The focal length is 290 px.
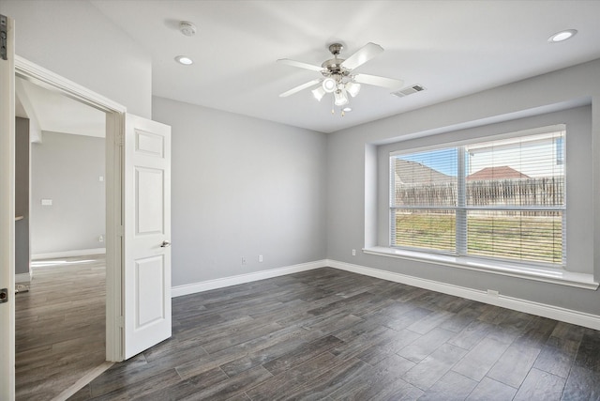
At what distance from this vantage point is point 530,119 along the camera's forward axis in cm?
392

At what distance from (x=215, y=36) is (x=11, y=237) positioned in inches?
88.9

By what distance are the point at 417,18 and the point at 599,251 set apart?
3.16 meters

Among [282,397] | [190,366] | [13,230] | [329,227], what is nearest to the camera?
[13,230]

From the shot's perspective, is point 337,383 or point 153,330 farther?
point 153,330

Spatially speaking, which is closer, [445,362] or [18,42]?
[18,42]

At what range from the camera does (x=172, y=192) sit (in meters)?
4.25

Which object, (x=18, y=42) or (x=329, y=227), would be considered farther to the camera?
(x=329, y=227)

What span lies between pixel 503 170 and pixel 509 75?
1394mm

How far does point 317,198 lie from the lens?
20.4ft

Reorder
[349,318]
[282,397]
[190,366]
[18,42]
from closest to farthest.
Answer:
[18,42], [282,397], [190,366], [349,318]

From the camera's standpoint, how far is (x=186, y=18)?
96.3 inches

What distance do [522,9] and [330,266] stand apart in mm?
5058

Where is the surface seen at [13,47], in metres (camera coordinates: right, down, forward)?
(-1.29, -0.69, 1.30)

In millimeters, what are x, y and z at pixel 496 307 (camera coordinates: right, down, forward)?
(2615, 1423, 3838)

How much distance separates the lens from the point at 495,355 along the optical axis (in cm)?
266

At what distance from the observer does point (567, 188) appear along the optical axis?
3.67m

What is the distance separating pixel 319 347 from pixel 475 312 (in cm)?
224

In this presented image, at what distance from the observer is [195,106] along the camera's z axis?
4.51 metres

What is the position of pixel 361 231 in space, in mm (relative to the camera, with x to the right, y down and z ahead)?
(1208, 609, 5672)

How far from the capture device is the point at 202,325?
130 inches

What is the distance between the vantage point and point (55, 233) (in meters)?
7.27

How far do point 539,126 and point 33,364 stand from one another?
617cm
